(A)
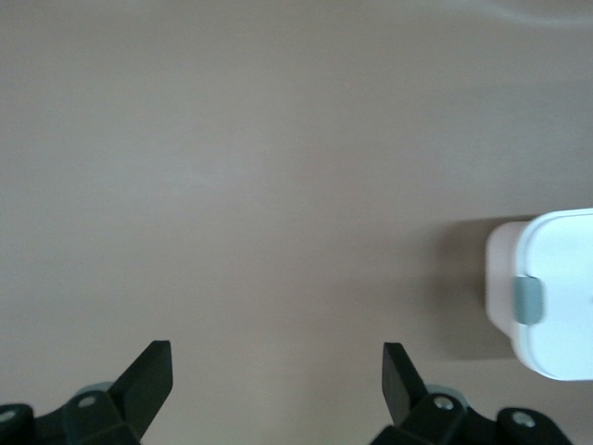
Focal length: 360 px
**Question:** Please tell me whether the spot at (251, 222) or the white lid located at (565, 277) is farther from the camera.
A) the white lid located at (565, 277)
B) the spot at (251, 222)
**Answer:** B) the spot at (251, 222)

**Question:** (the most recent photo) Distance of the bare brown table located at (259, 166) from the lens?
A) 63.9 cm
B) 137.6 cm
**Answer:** A) 63.9 cm

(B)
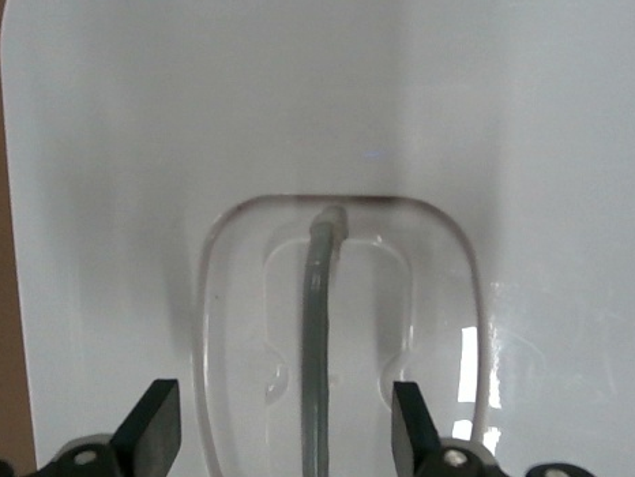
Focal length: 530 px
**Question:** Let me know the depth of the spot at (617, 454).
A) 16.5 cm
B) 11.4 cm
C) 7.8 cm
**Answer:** A) 16.5 cm

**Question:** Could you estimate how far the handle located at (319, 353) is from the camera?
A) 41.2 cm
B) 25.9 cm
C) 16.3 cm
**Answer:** C) 16.3 cm

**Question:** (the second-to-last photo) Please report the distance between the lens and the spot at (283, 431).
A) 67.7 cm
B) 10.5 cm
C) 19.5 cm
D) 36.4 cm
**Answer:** A) 67.7 cm

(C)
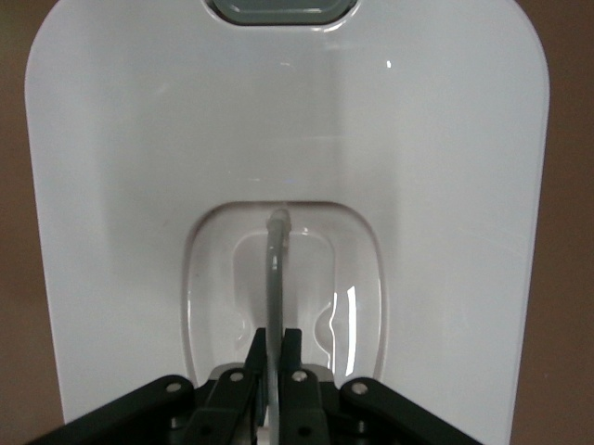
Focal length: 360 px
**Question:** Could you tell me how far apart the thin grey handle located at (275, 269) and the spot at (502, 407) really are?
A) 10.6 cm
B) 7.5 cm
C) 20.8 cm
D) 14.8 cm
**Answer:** D) 14.8 cm

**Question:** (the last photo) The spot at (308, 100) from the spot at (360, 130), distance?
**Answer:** 2.5 cm.

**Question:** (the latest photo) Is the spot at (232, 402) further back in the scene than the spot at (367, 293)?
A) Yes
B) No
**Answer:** B) No

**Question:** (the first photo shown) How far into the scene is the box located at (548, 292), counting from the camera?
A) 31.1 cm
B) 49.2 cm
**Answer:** B) 49.2 cm

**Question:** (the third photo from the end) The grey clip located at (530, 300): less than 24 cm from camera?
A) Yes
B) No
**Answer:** B) No

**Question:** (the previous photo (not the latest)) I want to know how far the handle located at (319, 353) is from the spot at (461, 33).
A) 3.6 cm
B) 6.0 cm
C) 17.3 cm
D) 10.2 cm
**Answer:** D) 10.2 cm

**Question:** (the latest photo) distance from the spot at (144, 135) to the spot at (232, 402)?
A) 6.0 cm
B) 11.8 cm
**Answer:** B) 11.8 cm

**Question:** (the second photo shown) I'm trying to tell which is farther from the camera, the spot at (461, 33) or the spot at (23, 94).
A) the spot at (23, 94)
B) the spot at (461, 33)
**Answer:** A) the spot at (23, 94)

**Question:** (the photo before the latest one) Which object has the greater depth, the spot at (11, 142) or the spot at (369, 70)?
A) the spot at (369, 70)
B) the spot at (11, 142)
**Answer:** B) the spot at (11, 142)

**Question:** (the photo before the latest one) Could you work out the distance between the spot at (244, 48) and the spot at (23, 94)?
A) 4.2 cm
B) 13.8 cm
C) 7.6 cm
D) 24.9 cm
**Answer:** C) 7.6 cm

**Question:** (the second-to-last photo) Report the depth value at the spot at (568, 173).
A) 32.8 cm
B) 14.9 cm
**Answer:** B) 14.9 cm

